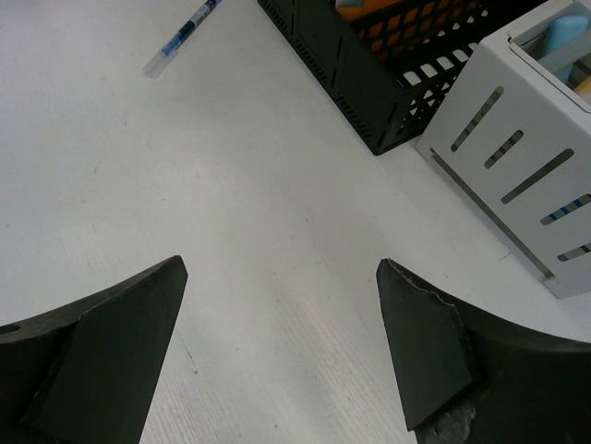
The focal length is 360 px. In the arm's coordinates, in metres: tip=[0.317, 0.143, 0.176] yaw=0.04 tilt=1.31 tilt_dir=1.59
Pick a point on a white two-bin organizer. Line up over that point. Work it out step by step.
White two-bin organizer: at (510, 129)
Where the gripper would land: (274, 328)
Offset right in the picture ≈ 0.166 m
Offset up in the picture ≈ 0.127 m
Picture right, in the arm's axes = (cos(yaw), sin(yaw)) = (cos(0.04), sin(0.04)) = (0.999, 0.040)
Picture up, in the arm's axes = (-sin(yaw), cos(yaw)) = (-0.040, 0.999)
Move = offset right * picture right + offset up * picture up = 0.166 * (0.999, 0.040) + 0.127 * (-0.040, 0.999) = (0.161, 0.134) m
Goal = tip + move = (0.317, 0.143) + (0.161, 0.134) = (0.478, 0.277) m
Distance to move = sqrt(0.161^2 + 0.134^2) = 0.209 m
Already lined up (within 0.02 m)? 0.209 >= 0.02, so no
